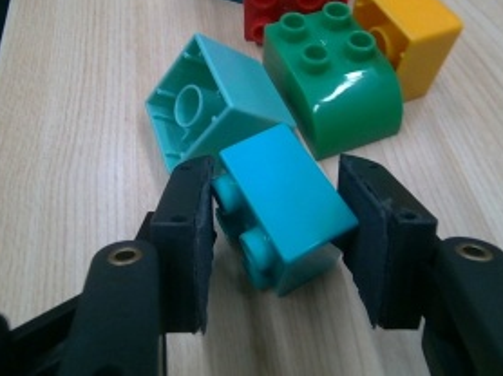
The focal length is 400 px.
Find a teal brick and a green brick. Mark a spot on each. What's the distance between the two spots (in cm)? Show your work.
Teal brick: at (214, 105), depth ≈ 11.4 cm
Green brick: at (332, 82), depth ≈ 12.4 cm
Offset in the image plane ≈ 3.7 cm
Depth offset = 12.4 − 11.4 = 1.0 cm
Distance = √(offset in the image plane² + depth offset²) = √(3.7² + 1.0²) = 3.8 cm
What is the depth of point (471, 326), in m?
0.054
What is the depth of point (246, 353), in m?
0.101
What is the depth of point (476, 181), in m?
0.126
